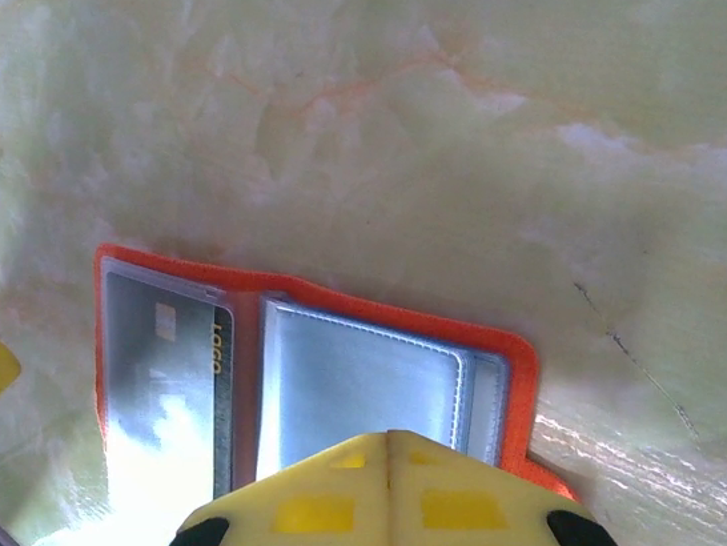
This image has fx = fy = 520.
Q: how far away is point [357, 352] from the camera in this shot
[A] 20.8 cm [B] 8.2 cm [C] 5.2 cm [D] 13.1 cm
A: [D] 13.1 cm
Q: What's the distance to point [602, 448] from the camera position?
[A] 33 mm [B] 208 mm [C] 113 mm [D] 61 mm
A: [C] 113 mm
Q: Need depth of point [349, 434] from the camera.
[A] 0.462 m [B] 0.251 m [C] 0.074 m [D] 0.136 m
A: [D] 0.136 m
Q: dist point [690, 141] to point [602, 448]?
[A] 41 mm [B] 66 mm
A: [B] 66 mm
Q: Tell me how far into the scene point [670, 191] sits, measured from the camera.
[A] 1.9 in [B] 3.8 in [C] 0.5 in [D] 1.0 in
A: [B] 3.8 in
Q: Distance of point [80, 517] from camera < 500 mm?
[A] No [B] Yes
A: [B] Yes
